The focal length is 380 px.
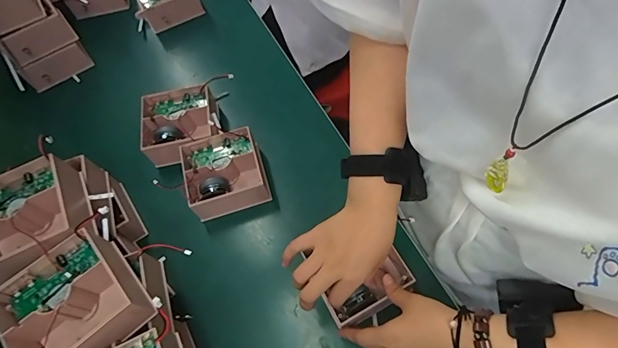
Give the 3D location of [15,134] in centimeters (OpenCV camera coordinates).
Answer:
(-44.6, -6.0, 63.2)

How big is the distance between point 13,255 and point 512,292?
1.573ft

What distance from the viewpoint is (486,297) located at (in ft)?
1.32

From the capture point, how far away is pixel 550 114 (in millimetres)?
189

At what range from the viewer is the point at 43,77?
26.99 inches

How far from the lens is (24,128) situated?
2.118ft

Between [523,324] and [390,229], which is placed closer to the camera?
[523,324]

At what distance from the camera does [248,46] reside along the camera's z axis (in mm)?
793

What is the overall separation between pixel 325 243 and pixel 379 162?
0.10 metres

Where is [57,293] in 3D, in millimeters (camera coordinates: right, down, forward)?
(-226, 110, 366)

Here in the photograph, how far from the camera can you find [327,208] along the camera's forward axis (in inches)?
36.14

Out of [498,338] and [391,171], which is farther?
[391,171]

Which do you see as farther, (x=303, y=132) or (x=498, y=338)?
(x=303, y=132)

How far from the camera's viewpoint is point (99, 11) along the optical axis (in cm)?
77.0

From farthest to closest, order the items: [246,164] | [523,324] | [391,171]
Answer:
[246,164] > [391,171] > [523,324]

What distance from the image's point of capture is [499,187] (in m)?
0.26

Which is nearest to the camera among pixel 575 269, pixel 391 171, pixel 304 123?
pixel 575 269

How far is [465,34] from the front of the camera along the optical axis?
21.1cm

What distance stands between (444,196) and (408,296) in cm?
11.0

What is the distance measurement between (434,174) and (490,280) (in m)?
0.13

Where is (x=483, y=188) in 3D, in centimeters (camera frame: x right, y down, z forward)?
(13.3, 1.1, 27.6)

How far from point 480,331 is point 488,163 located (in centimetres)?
14.9

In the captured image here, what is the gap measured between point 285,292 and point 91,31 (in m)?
0.64
